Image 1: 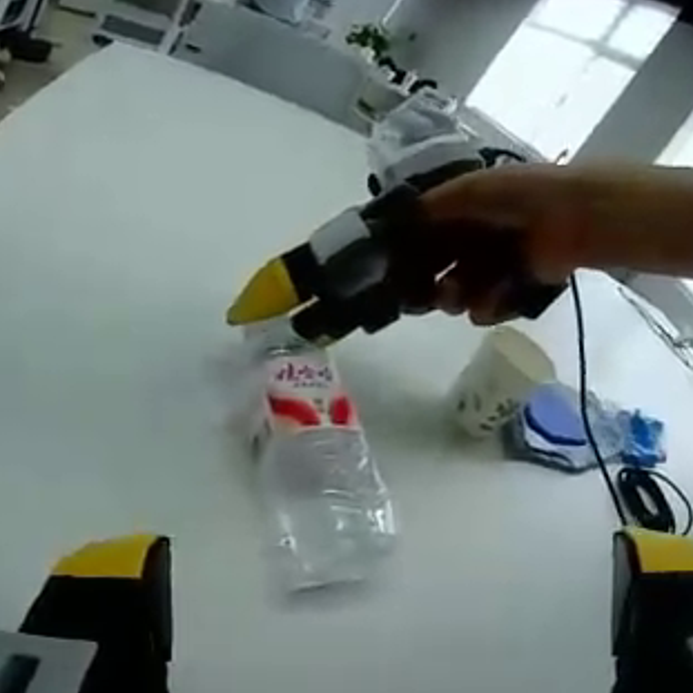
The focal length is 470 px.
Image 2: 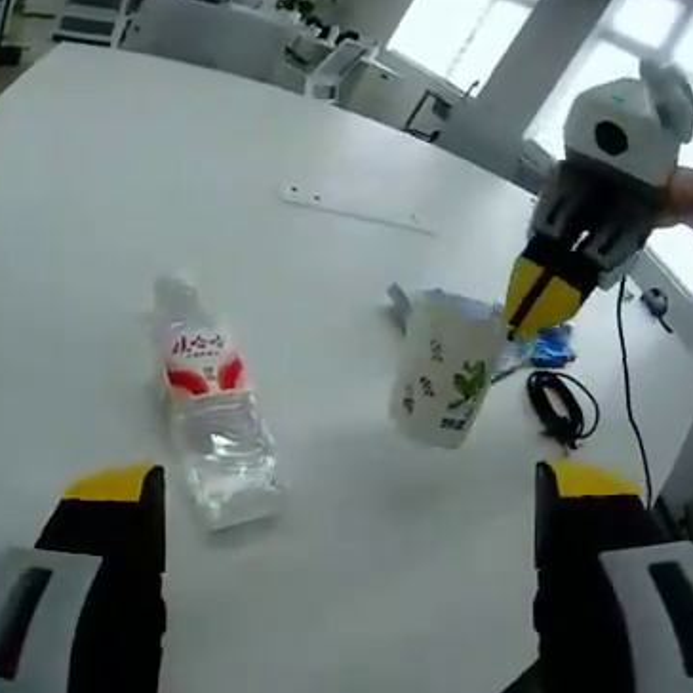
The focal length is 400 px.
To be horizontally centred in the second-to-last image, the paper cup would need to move left.
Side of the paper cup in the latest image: right.
